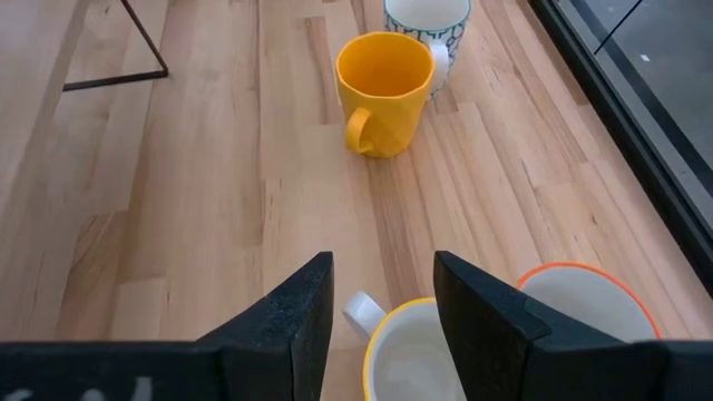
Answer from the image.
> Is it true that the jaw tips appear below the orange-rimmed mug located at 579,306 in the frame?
nope
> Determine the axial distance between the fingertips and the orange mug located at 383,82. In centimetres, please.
30.2 centimetres
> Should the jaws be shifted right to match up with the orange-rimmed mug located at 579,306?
yep
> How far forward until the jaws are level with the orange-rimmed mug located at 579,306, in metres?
0.096 metres
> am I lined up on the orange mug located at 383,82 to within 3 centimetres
nope
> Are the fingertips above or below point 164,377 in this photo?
above
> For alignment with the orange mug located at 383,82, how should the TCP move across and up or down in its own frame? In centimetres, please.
right by 1.6 centimetres / up by 4.0 centimetres
